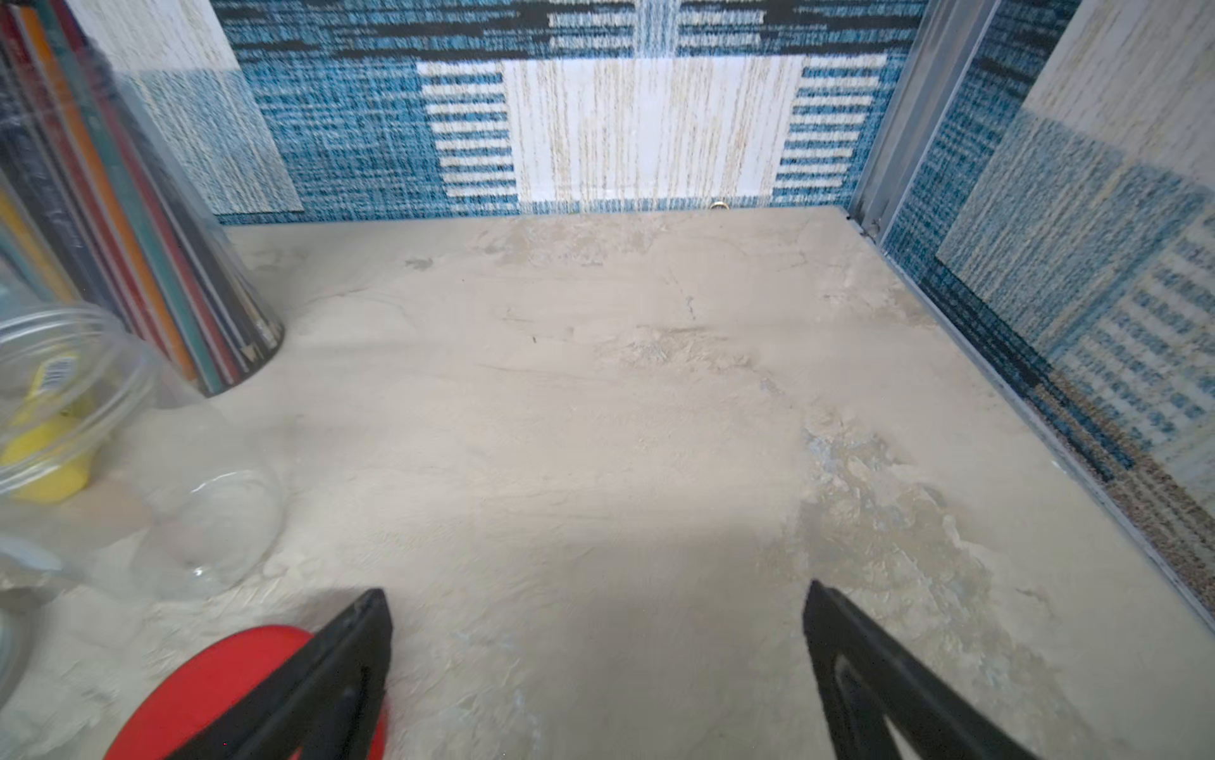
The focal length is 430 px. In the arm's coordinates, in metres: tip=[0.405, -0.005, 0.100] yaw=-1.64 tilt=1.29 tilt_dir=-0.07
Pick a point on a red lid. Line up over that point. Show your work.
Red lid: pixel (217, 691)
Where the gripper would land: (603, 713)
Gap right in the picture ≈ -0.126 m
Gap up in the picture ≈ 0.000 m
Picture right, in the arm's axes = (cos(yaw), sin(yaw)) = (cos(-1.64), sin(-1.64)) = (-0.069, -0.998)
Picture up, in the arm's axes = (-sin(yaw), cos(yaw)) = (0.998, -0.069)
Move = gap right * picture right + gap up * picture up = -0.126 * (-0.069, -0.998) + 0.000 * (0.998, -0.069) = (0.009, 0.126) m
Goal = tip + move = (0.405, -0.005) + (0.009, 0.126) = (0.414, 0.121) m
Distance to move = sqrt(0.009^2 + 0.126^2) = 0.126 m
Lined up before the move (within 0.02 m)? 0.126 >= 0.02, so no
